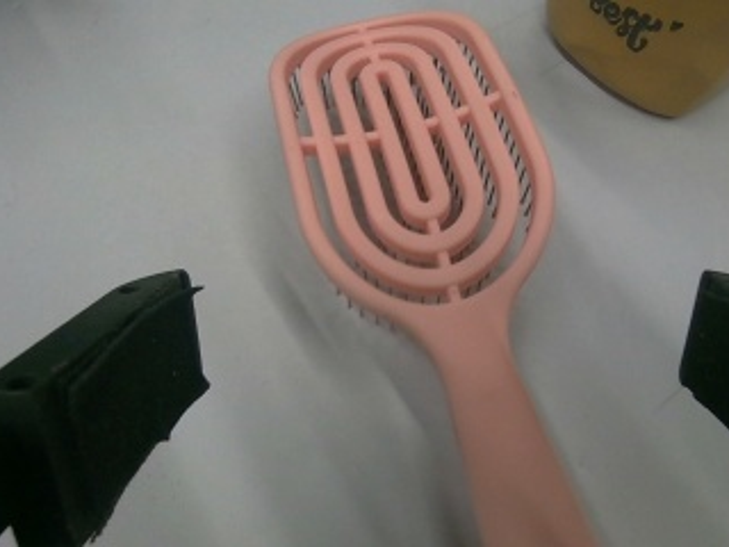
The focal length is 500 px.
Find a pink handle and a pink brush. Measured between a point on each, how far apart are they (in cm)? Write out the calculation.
Pink handle: pixel (527, 507), depth ≈ 11.1 cm
Pink brush: pixel (418, 156), depth ≈ 14.5 cm
Gap in the image plane ≈ 9.0 cm
Depth gap = 14.5 - 11.1 = 3.4 cm
Total distance = sqrt(gap in the image plane^2 + depth gap^2) = sqrt(9.0^2 + 3.4^2) = 9.6 cm
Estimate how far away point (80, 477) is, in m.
0.061
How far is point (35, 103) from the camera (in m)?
0.194
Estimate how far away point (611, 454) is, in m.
0.142
